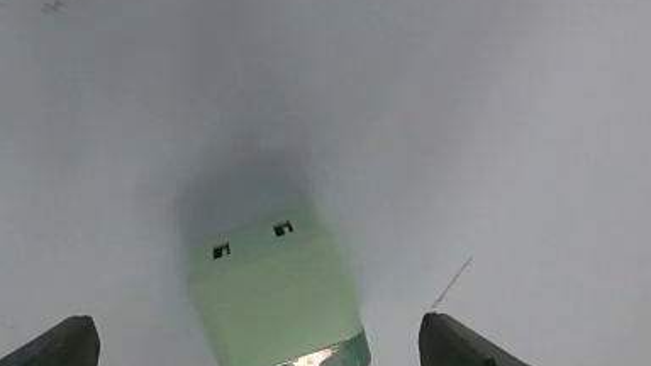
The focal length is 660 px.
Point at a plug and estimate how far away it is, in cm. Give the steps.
Location: (275, 299)
Endpoints: (213, 349), (355, 294)
Size in pixels = sqrt((355 - 213)^2 + (349 - 294)^2) = 152 px
Real size: about 4.2 cm
Distance from the camera = focal length * real size / size in pixels = 660 * 4.2 / 152 = 18.2 cm
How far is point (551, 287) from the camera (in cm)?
21.6
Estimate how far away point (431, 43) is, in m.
0.185
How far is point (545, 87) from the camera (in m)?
0.193
